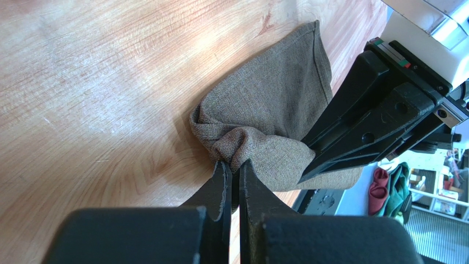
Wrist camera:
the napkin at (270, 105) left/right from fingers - right: 1.1 inches
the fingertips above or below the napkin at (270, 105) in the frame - below
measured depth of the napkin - 7.7 inches
